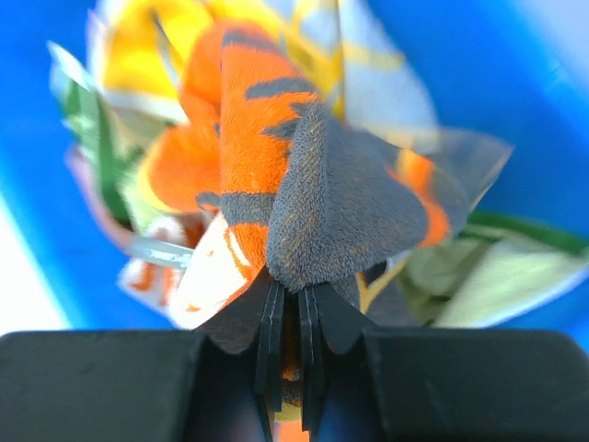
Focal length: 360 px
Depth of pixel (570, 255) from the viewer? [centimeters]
About 22.4 cm

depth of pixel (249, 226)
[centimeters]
About 13.0 cm

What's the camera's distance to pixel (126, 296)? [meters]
About 0.226 m

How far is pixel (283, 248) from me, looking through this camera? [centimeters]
About 11.0 cm

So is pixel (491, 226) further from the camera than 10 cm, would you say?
Yes

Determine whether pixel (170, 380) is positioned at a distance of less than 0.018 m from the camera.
No

